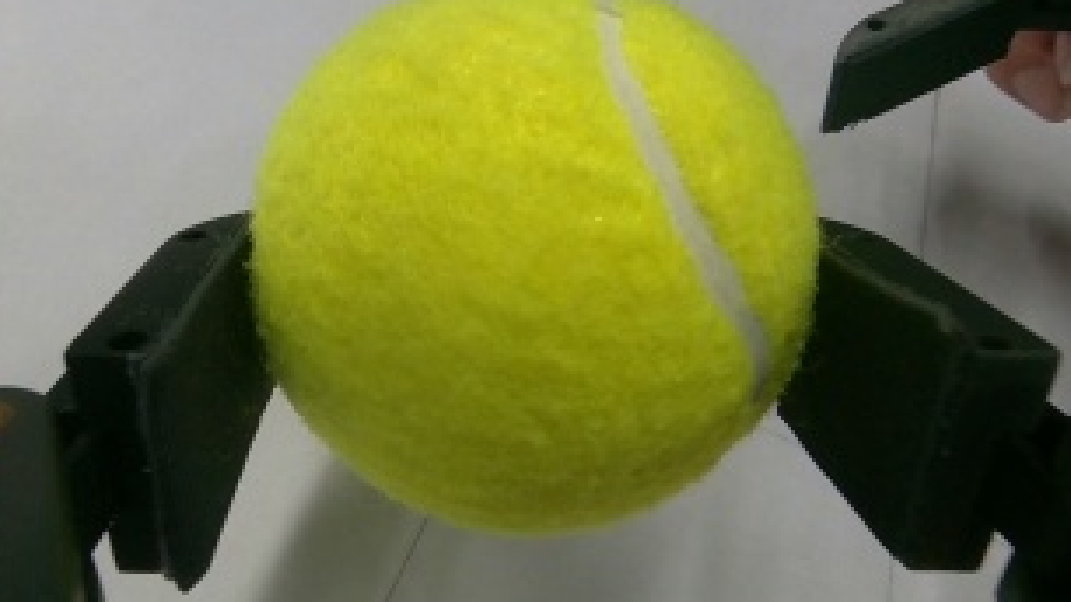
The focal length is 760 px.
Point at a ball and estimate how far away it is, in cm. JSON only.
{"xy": [533, 246], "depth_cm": 6.8}
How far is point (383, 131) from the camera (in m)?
0.072
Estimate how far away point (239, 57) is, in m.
0.200
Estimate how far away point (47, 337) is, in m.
0.147
